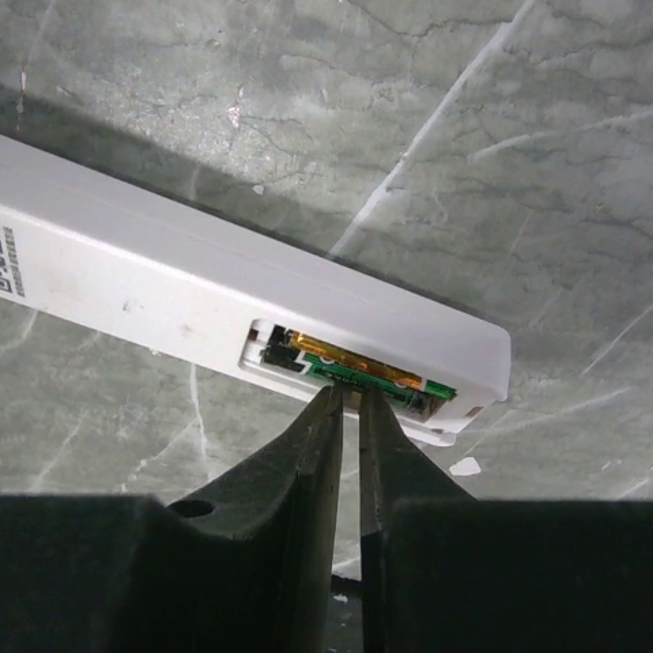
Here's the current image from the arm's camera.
> Do you know how far the fingertips are from the batteries at pixel (x=344, y=357), in mm?
About 12 millimetres straight-line.
